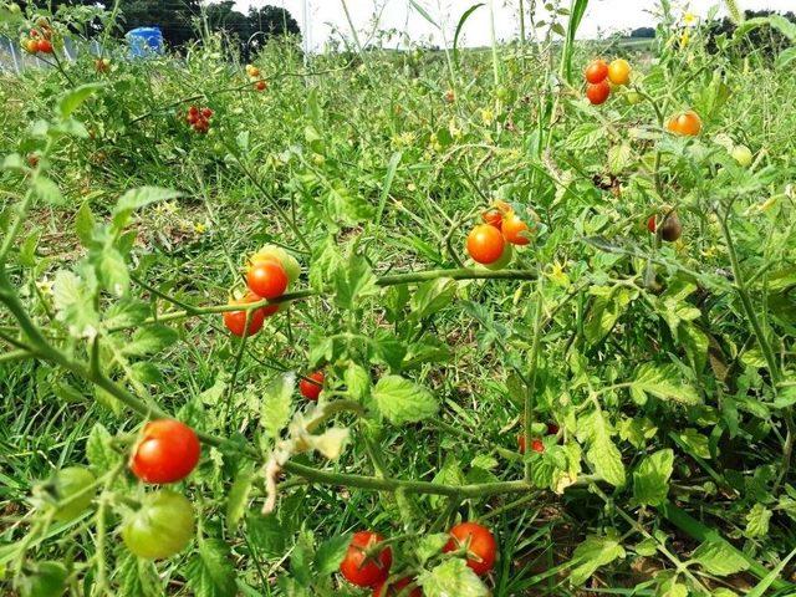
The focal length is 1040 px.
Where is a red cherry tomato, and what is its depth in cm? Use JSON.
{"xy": [166, 452], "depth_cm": 36.7}
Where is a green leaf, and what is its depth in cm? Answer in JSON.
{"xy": [601, 448], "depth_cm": 48.6}
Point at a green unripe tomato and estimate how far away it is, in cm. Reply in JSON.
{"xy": [159, 525], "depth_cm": 36.9}
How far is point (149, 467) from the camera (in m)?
0.367
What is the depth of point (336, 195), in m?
0.500
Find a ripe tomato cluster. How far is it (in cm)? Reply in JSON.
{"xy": [381, 559], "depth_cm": 46.8}
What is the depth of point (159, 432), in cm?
36.9
